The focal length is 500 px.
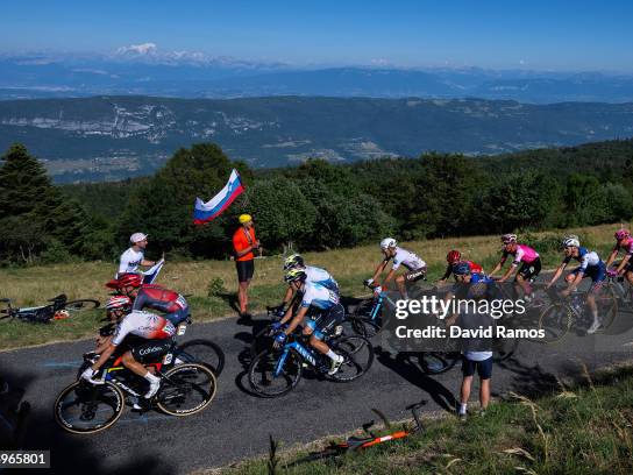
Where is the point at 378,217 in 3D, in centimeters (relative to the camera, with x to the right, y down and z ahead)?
(703, -230, 5598)

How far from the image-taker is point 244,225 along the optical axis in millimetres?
11801

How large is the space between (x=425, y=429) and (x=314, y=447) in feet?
5.30

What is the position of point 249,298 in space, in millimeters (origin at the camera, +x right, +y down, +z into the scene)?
(-1893, 1729, 14044)

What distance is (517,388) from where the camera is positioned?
350 inches

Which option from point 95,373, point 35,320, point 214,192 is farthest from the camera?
point 214,192

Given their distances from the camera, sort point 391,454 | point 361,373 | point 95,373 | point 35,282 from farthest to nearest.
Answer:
1. point 35,282
2. point 361,373
3. point 95,373
4. point 391,454

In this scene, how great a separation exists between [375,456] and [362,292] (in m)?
8.81

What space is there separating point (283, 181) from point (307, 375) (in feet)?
157

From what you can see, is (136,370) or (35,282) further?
(35,282)

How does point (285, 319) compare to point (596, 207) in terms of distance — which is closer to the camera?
point (285, 319)

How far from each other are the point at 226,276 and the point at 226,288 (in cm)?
531

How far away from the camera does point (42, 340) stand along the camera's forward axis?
10967 mm

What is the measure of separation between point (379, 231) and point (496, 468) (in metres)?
51.6

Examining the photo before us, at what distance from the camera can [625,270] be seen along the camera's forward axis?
1215 centimetres

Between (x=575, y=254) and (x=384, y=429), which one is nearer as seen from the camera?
(x=384, y=429)

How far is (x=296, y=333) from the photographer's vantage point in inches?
341

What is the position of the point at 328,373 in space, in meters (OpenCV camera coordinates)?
(0.22, 2.45, 8.98)

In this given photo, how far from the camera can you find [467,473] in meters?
5.14

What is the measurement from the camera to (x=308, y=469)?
5988mm

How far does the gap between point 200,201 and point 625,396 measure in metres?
12.4

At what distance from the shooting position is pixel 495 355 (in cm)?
1002

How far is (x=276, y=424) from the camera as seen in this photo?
7.82 metres
